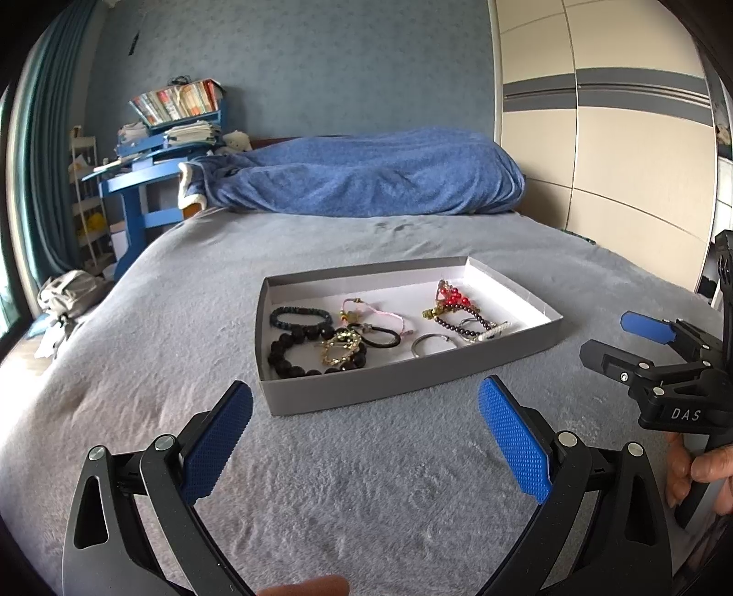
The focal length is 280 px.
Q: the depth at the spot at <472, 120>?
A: 1674 millimetres.
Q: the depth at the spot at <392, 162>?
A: 1047 millimetres.
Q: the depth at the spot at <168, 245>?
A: 518 millimetres.
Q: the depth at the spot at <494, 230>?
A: 779 millimetres.
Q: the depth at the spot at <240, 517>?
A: 114 millimetres.
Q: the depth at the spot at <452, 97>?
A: 1567 millimetres.
